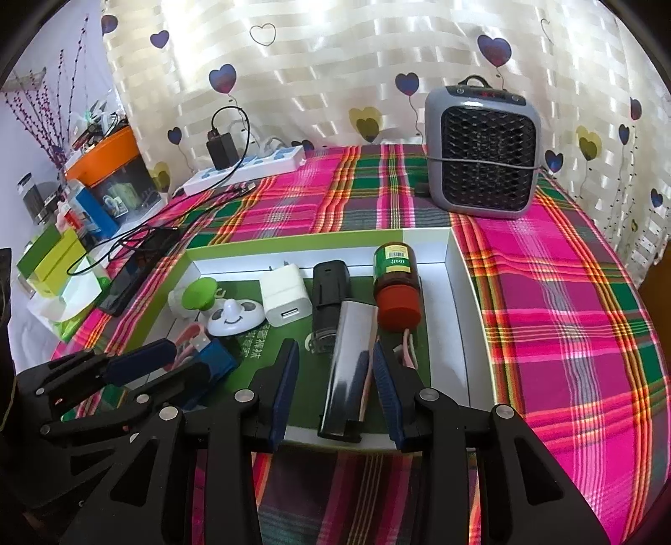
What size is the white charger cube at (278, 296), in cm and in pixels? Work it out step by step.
Actual span ~ 3.1 cm
Edge pixels: (262, 302), (305, 288)
Span in pixels = sqrt((305 - 262)**2 + (302 - 288)**2) = 45 px
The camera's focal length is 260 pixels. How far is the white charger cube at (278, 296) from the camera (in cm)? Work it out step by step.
Depth = focal length * actual span / span in pixels = 260 * 3.1 / 45 = 17.9 cm
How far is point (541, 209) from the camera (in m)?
0.228
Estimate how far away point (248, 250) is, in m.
0.211
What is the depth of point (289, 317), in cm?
17.7
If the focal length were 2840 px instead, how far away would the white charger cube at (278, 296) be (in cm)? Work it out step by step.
Depth = focal length * actual span / span in pixels = 2840 * 3.1 / 45 = 195.6 cm
